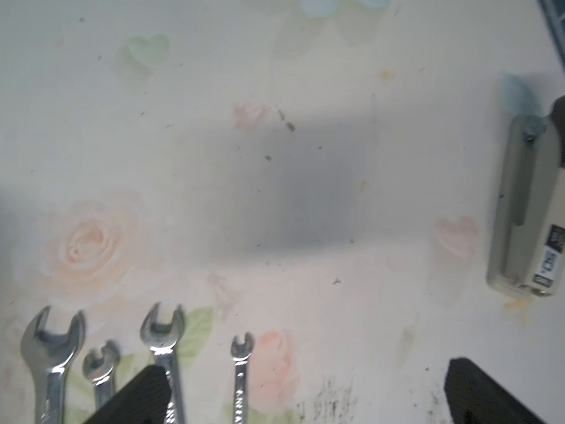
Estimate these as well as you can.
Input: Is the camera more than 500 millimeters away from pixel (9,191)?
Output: No
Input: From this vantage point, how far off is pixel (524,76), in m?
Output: Roughly 0.280 meters
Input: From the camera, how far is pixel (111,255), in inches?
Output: Roughly 8.8 inches
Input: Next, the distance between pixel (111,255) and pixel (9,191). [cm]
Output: Roughly 9.2 centimeters
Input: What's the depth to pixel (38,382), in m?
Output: Roughly 0.203 meters
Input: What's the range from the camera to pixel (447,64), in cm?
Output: Roughly 27.8 centimeters
